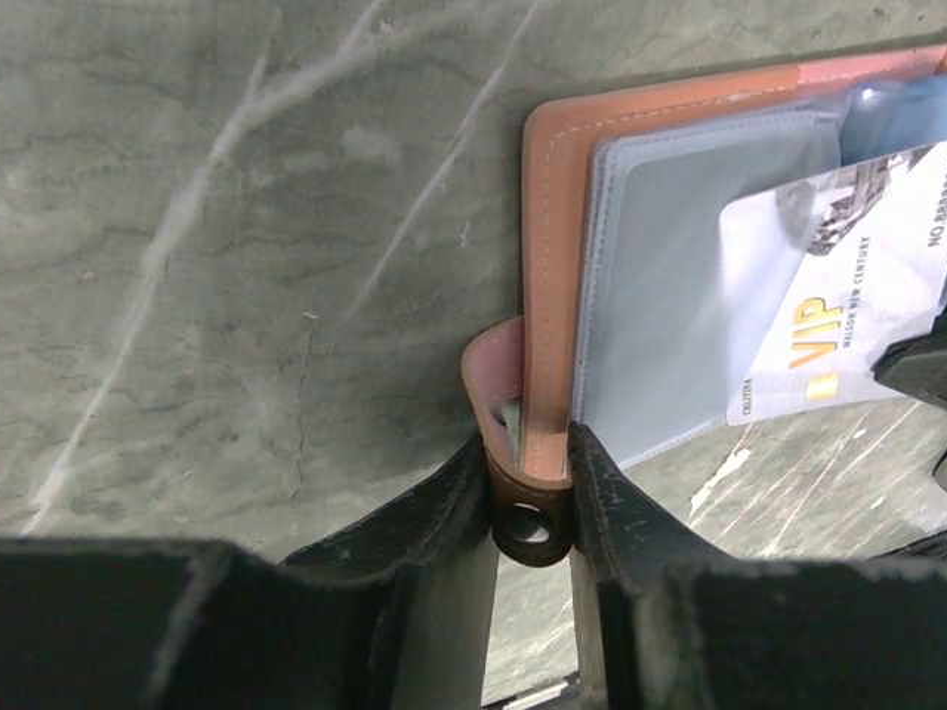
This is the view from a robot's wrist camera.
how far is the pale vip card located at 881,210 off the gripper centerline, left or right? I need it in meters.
0.076 meters to the right, roughly.
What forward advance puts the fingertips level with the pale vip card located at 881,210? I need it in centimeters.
I'd say 3.3 centimeters.
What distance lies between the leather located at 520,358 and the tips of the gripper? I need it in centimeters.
Looks like 2.4 centimeters.
